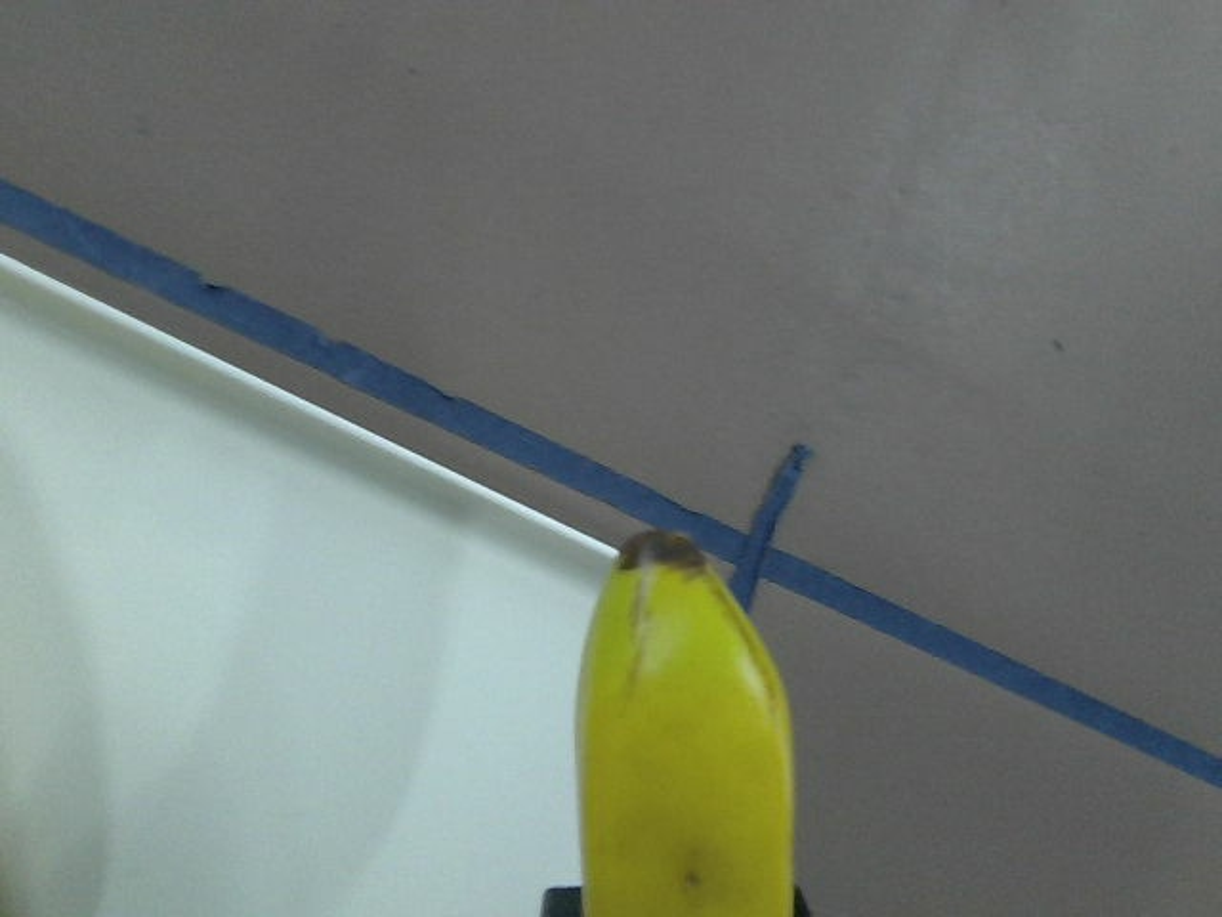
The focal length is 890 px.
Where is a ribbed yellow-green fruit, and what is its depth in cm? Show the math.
Location: (684, 746)
Edges: (577, 725), (789, 723)
Size in the image = sqrt((789 - 577)^2 + (725 - 723)^2) = 212 px
Physical size: about 3.1 cm
Depth = focal length * physical size / size in the image = 890 * 3.1 / 212 = 13.0 cm
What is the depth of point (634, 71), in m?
0.261
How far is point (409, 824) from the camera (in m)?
0.231
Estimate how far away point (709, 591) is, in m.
0.132
